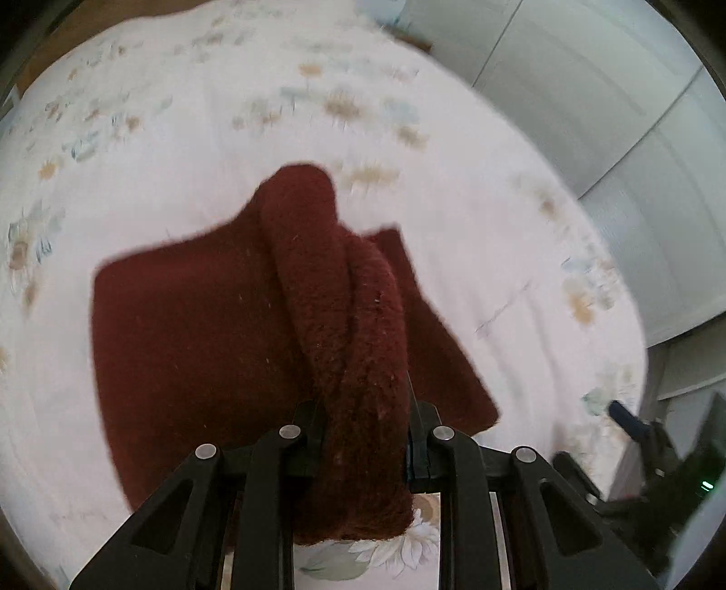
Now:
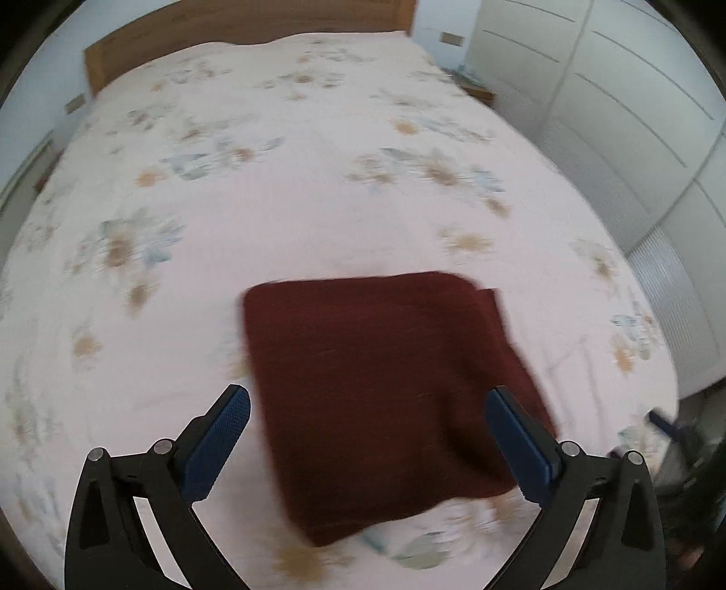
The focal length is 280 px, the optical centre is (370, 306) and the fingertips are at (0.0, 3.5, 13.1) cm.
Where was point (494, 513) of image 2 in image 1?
[420, 514]
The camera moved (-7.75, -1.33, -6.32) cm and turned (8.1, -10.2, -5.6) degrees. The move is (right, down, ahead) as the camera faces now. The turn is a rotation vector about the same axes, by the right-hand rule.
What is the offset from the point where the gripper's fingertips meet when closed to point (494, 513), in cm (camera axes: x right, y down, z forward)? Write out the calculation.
In image 1: (420, 514)
Lens distortion: too large to triangulate
Depth by eye ≈ 22.1 cm
Right of the camera ≈ 13.6 cm
Down from the camera ≈ 22.7 cm
Offset = (right, down, depth) - fingertips = (13.6, 22.7, 22.1) - (0.0, 3.5, 13.1) = (13.6, 19.2, 9.0) cm
Between the fingers? no
